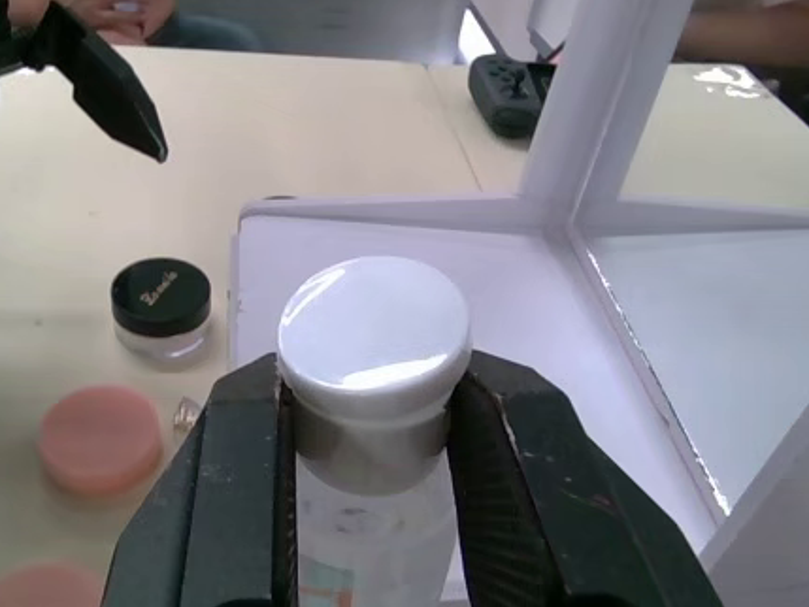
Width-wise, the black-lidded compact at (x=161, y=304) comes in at 5.0 centimeters.
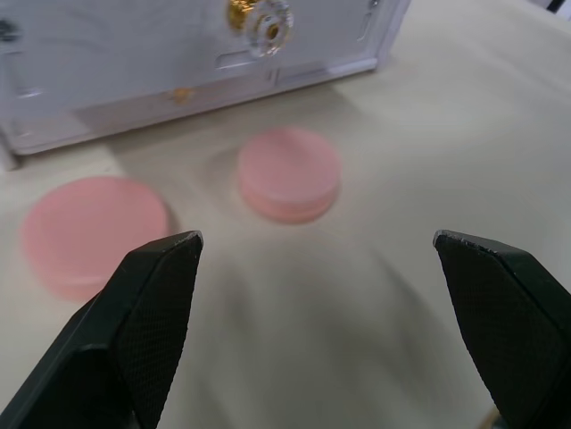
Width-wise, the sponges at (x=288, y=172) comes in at 5.3 centimeters.
